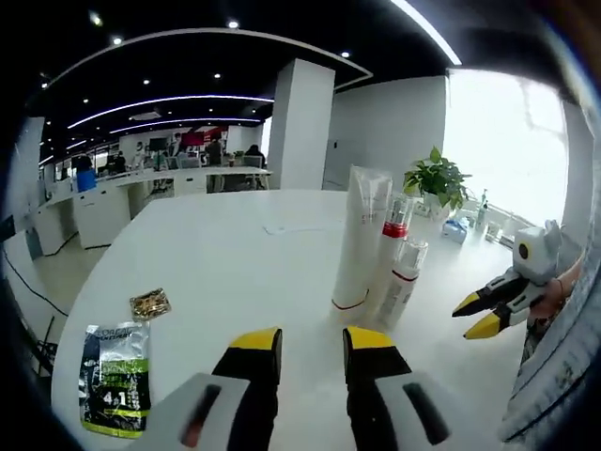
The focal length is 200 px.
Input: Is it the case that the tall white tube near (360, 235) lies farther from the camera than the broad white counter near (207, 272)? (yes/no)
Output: no
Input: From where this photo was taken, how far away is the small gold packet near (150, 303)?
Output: Its depth is about 20.6 centimetres.
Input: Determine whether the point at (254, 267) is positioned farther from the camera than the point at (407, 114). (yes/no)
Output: no
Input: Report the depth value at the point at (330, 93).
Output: The depth is 240.1 centimetres.
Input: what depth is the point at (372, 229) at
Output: 19.1 centimetres, roughly.
